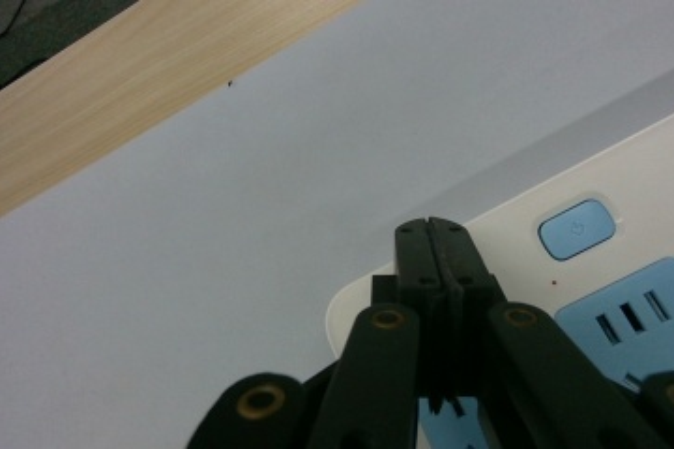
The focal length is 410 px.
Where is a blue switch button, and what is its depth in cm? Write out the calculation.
Position in the image: (577, 229)
Edges: (543, 246), (609, 213)
Size in the image = √((609 - 543)² + (246 - 213)²) = 74 px
Real size ≈ 1.8 cm
Depth = focal length × real size / size in the image = 410 × 1.8 / 74 = 10.0 cm
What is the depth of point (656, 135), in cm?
10.5
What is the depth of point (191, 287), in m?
0.162
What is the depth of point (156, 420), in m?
0.154
